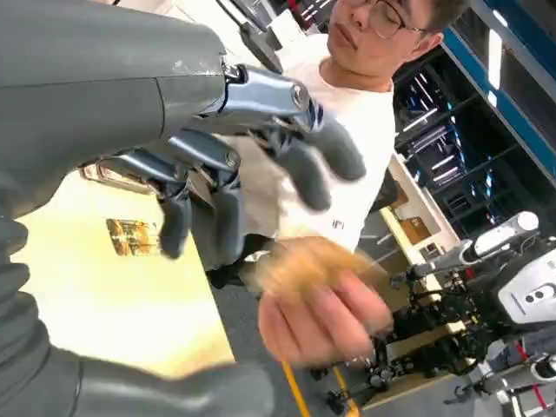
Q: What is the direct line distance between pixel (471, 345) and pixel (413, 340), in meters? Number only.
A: 0.327
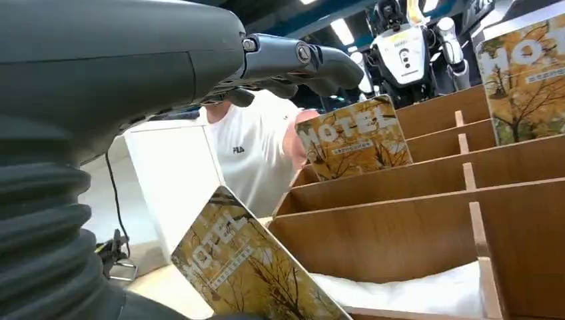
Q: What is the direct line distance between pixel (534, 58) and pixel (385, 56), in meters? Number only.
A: 1.827
